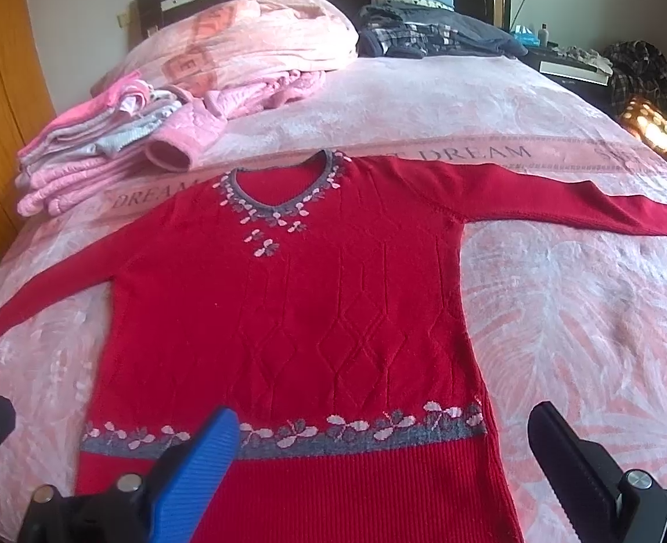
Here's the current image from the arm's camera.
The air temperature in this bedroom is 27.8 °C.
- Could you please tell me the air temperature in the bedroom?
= 27.8 °C
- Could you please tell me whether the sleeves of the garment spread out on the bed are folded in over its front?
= No, they are spread outward.
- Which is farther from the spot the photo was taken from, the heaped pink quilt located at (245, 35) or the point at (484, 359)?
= heaped pink quilt located at (245, 35)
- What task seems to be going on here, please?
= Folding laundry on a bed
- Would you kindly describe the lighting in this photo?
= Indoor and soft, with a slight haze
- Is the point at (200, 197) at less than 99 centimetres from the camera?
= yes
